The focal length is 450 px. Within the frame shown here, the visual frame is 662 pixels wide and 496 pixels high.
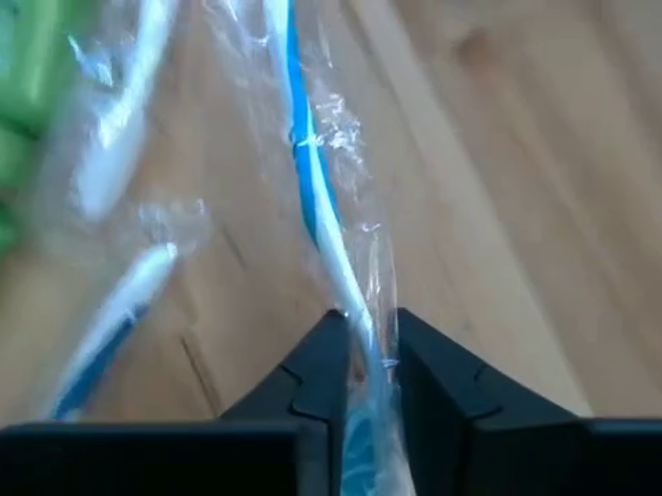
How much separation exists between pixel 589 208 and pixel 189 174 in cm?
11.4

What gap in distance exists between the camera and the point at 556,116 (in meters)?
0.123

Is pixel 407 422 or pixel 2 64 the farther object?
pixel 2 64

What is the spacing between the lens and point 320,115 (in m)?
0.129

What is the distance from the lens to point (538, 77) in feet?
0.408

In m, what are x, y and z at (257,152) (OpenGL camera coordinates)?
(-0.022, 0.028, -0.132)

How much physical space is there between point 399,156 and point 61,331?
0.114 meters

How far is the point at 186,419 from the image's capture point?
0.129 m

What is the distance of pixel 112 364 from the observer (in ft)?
0.430

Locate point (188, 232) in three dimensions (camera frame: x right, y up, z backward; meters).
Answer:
(-0.042, 0.005, -0.133)

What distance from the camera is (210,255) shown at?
0.131m

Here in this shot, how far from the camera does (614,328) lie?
0.117 meters

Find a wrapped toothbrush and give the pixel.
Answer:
(324, 222)

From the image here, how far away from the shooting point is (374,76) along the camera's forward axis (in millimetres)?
130

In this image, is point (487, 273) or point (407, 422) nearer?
point (407, 422)

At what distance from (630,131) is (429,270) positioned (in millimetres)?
66

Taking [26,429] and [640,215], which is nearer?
[26,429]

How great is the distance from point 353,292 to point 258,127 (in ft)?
0.193
